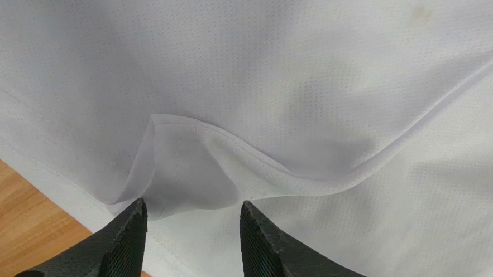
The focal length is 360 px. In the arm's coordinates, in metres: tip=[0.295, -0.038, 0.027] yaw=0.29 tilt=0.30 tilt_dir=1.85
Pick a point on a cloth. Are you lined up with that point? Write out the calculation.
Cloth: at (316, 88)
Where the gripper would land: (192, 190)
Offset right in the image ≈ 0.048 m
Offset up in the image ≈ 0.046 m
Image right, in the arm's axes = (cos(yaw), sin(yaw)) = (cos(0.29), sin(0.29)) = (0.958, 0.286)
Image up, in the arm's axes = (-sin(yaw), cos(yaw)) = (-0.286, 0.958)
Move = offset right · image right + offset up · image up = 0.048 · (0.958, 0.286) + 0.046 · (-0.286, 0.958) = (0.033, 0.058) m
New position = tip + move = (0.295, -0.038) + (0.033, 0.058) = (0.328, 0.020) m
Distance to move = √(0.033² + 0.058²) = 0.067 m
Lined up (within 0.02 m)? 0.067 ≥ 0.02, so no
